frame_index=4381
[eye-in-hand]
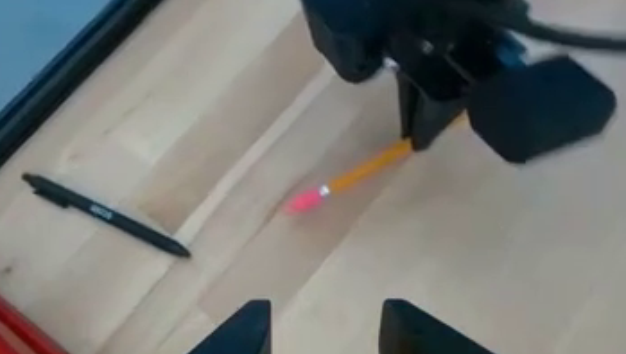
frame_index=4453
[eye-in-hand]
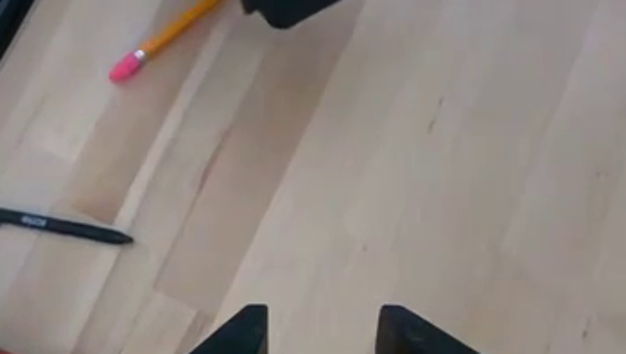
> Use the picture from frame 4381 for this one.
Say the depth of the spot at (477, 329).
Approximately 359 millimeters.
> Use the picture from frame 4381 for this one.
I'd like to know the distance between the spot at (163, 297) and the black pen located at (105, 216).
~75 millimeters
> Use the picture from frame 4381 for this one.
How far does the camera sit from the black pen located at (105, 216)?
It's about 404 millimeters away.
